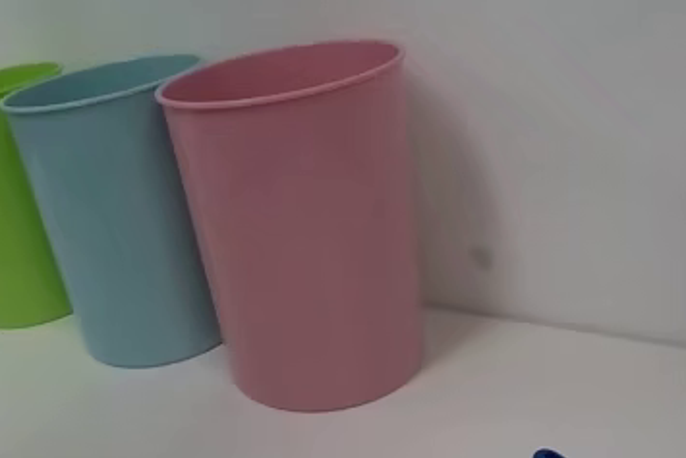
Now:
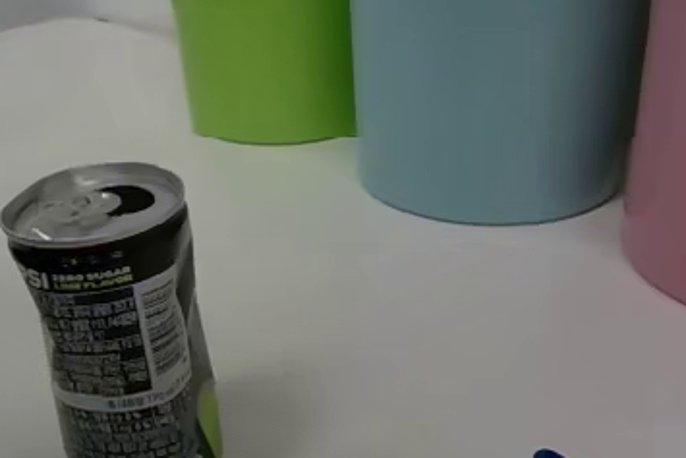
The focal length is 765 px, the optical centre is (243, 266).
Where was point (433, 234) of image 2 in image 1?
[122, 379]
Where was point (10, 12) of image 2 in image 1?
out of view
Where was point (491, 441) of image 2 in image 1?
out of view
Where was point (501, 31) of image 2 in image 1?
[126, 259]
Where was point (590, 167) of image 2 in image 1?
[207, 322]
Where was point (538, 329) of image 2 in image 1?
[167, 433]
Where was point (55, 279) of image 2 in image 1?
out of view
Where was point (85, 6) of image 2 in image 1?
out of view
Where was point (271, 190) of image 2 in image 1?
[24, 363]
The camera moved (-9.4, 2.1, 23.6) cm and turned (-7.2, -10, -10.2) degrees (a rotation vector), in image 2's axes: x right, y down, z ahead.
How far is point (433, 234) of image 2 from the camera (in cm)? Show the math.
Match in image 1: (122, 379)
Lens distortion: small
With the camera's turn undone = (122, 379) rotated by (7.2, 10, 10.2) degrees = (247, 271)
Shift in x = 247 - 433 = -186 px
Pixels from centre = 247 - 243 = 4 px
Depth = (focal length · move right - pixels from centre · move ahead) / shift = (765 · (-9.4) - 4 · 23.6) / (-186) = (-7191 - 94.4) / (-186) = -7285.4 / (-186) = 39.2 cm
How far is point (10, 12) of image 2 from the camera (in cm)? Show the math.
Match in image 1: out of view, so can't triangulate
Estimated depth ≈ 114.9 cm
